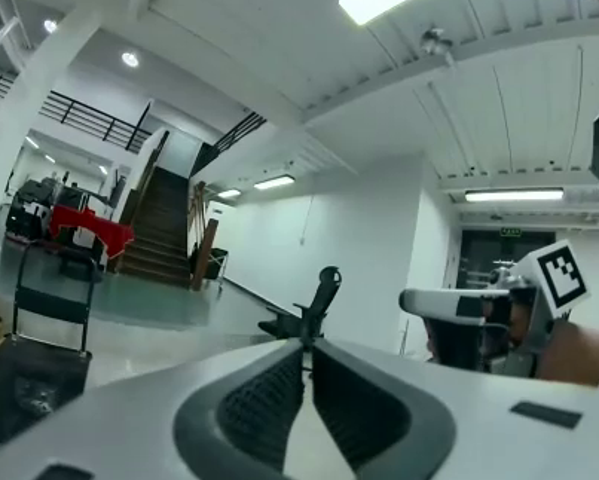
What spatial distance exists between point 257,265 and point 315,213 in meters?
1.736

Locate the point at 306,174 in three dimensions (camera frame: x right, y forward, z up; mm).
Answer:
(133, 4115, 1240)

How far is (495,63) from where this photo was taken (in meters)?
1.033

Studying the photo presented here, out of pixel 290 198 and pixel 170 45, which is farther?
pixel 290 198

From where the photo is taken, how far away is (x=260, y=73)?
75.74 inches

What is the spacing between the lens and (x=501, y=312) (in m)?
0.158

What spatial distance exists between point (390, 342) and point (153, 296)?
2.867 meters

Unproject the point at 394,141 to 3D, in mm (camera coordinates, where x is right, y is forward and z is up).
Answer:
(1155, 2448, 1202)

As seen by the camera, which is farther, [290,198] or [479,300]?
[290,198]

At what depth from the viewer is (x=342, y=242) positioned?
310.1 centimetres

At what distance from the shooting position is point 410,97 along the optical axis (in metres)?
1.720

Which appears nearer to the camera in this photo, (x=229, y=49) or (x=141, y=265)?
(x=229, y=49)

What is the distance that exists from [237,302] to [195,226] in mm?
2140

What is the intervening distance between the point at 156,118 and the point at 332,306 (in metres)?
9.277

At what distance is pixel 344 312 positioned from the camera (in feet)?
9.064

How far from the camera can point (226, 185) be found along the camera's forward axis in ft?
19.251

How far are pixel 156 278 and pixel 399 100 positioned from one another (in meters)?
4.103

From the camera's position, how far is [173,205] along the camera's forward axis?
523.8 cm

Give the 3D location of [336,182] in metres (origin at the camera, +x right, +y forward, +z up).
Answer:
(0.599, 3.516, 0.943)

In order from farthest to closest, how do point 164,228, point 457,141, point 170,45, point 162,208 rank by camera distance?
point 162,208 > point 164,228 > point 457,141 > point 170,45

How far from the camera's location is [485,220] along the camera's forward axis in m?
3.470

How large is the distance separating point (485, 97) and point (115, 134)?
865.3 cm

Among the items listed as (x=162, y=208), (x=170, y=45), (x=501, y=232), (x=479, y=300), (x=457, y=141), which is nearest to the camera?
(x=479, y=300)
